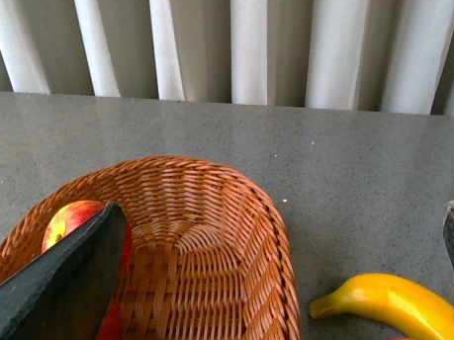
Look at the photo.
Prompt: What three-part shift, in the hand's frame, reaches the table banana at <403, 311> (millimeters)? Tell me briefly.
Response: Should be 120 mm right, 215 mm down and 126 mm forward.

